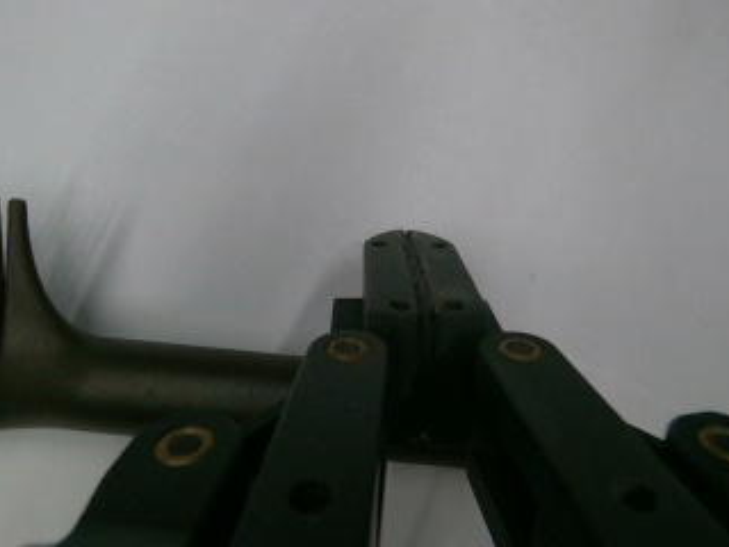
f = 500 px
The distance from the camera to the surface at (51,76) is 11.8 cm.
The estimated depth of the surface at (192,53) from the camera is 11.9 cm.
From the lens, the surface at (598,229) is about 11.5 cm away.
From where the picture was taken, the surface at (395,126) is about 11.8 cm away.
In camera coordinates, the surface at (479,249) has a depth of 11.3 cm.
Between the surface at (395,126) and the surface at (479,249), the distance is 3.5 cm.
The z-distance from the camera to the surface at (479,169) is 11.6 cm.
